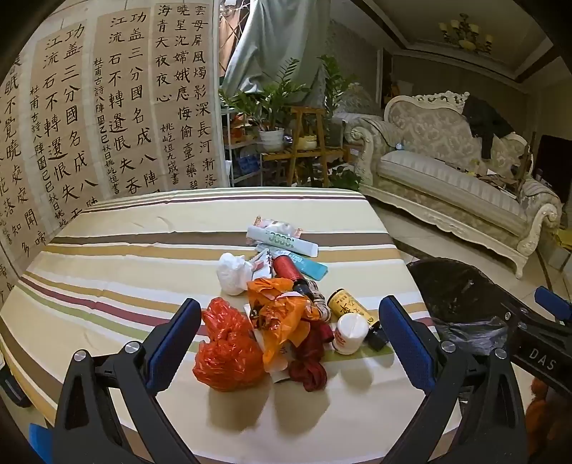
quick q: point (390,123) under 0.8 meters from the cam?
No
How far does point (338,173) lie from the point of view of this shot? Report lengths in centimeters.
It's about 156.4 centimeters away.
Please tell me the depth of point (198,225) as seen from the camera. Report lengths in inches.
I'd estimate 13.4 inches.
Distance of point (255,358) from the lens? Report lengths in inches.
About 5.4 inches.
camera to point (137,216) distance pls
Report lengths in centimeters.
Looks like 37.3 centimeters.
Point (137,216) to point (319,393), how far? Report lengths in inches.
About 17.5 inches, straight-line.
